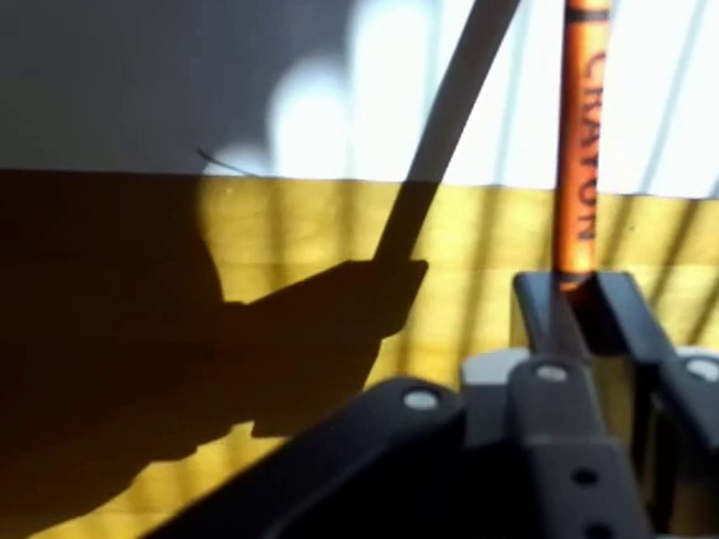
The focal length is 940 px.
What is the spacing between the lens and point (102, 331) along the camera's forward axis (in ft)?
0.758

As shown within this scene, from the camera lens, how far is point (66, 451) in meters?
0.271

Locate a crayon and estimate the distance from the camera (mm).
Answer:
(583, 83), 145 mm

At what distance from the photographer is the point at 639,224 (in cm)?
20.8

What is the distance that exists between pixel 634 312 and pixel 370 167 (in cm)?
6.8

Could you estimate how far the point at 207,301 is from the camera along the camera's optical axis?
22.3cm

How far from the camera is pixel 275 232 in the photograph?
207mm

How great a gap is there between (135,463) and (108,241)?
0.093m

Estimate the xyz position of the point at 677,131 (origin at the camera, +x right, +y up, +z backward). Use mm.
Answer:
(65, 28, -188)

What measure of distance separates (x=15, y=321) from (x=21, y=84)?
7.2 cm

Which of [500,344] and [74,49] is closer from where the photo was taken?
[74,49]

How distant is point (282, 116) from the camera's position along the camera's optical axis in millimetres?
183

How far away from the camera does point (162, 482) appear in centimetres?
28.4

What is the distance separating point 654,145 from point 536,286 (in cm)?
5.3

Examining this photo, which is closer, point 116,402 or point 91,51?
point 91,51

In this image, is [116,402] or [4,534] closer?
[116,402]

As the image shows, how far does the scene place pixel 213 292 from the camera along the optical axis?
8.70 inches

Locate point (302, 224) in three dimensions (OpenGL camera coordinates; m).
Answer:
(-0.012, 0.010, -0.205)
